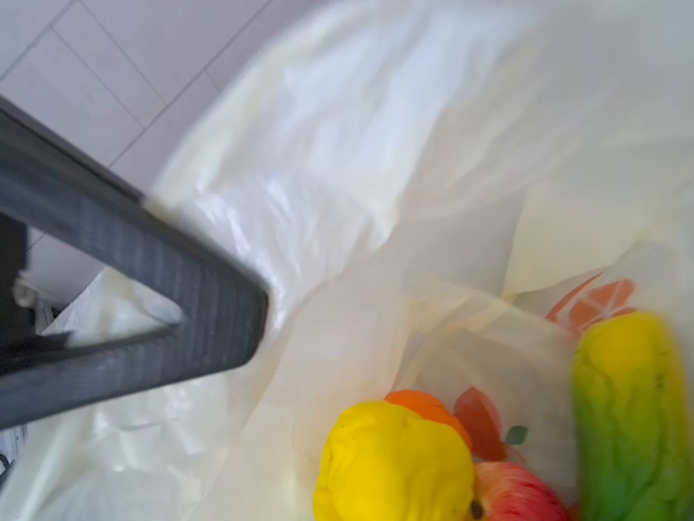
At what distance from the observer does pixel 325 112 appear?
7.9 cm

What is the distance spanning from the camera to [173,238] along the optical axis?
8.1cm

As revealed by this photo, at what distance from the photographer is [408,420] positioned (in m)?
0.189

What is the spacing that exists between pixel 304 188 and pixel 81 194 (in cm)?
4.1

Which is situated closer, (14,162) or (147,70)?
(14,162)

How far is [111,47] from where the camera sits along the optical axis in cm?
48.1

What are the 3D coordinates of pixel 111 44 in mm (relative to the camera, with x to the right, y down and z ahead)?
(-258, -215, 479)

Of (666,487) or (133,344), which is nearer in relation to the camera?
(133,344)

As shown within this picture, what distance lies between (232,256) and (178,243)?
0.011 meters

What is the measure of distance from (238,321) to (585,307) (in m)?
0.231

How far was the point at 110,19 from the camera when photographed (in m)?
0.470

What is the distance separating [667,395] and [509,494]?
0.084m

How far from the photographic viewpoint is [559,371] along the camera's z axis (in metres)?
0.242

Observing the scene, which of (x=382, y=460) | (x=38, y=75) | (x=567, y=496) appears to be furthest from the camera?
(x=38, y=75)

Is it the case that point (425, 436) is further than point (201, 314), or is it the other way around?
point (425, 436)

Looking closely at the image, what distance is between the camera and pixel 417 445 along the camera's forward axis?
0.180 metres

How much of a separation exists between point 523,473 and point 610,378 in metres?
0.061

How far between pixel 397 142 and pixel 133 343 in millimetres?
65

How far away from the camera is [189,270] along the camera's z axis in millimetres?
81

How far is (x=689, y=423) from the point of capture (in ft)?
0.641

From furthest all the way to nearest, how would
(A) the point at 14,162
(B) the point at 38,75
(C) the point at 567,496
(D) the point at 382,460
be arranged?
(B) the point at 38,75 → (C) the point at 567,496 → (D) the point at 382,460 → (A) the point at 14,162

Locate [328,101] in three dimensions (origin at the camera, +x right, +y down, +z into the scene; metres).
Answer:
(-0.004, -0.025, 0.078)

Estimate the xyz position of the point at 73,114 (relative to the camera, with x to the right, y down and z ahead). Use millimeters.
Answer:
(-312, -152, 487)
